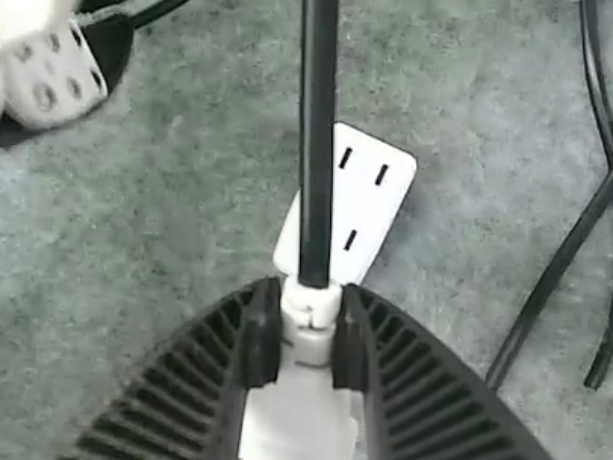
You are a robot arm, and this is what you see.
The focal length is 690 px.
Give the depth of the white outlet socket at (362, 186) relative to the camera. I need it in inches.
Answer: 8.7 in
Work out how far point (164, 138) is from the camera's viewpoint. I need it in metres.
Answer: 0.243 m
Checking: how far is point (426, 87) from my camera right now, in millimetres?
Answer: 244 mm
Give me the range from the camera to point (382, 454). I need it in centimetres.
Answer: 9.1 cm
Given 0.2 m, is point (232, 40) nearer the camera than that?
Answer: No
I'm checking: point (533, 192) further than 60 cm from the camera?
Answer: No
